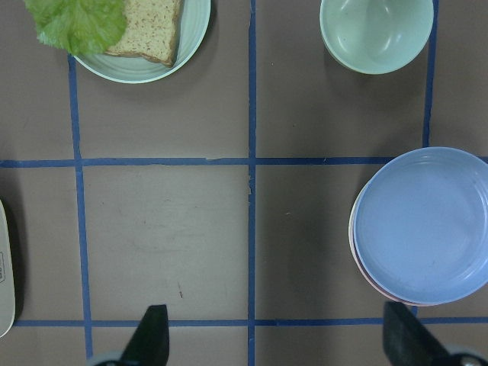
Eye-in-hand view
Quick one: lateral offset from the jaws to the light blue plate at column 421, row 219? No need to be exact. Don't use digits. Right by twenty-three centimetres
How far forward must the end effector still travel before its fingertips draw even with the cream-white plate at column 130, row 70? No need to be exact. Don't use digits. Thirty-three centimetres
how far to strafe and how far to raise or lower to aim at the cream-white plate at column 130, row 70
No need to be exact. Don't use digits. Left by seventeen centimetres; up by seventeen centimetres
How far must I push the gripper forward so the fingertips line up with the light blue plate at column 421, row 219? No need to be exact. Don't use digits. Thirty-four centimetres
